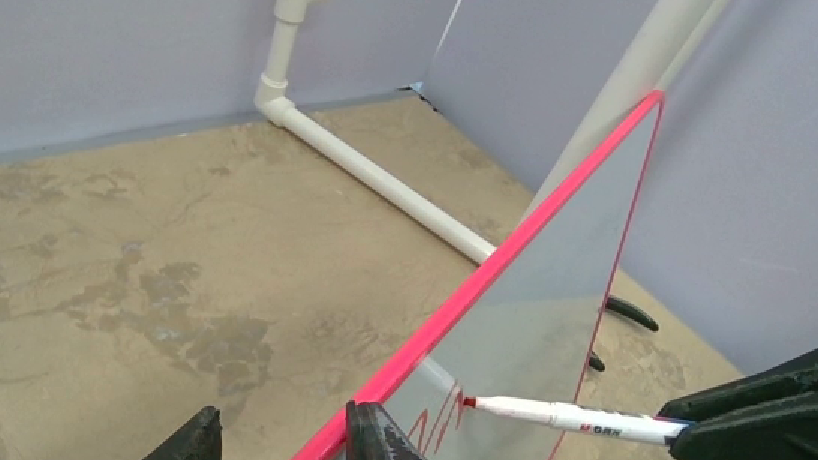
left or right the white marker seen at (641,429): Right
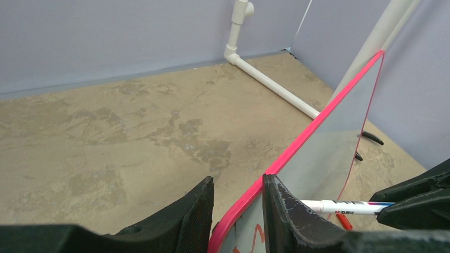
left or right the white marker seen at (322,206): Right
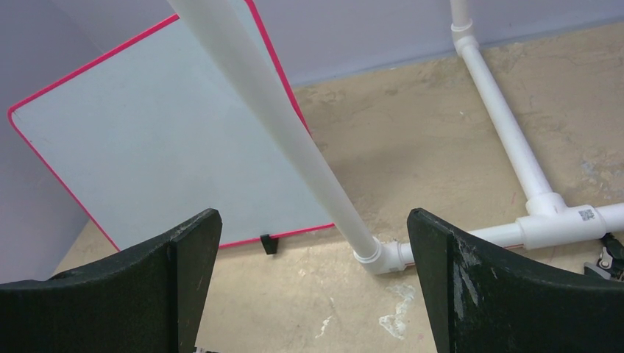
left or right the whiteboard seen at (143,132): Left
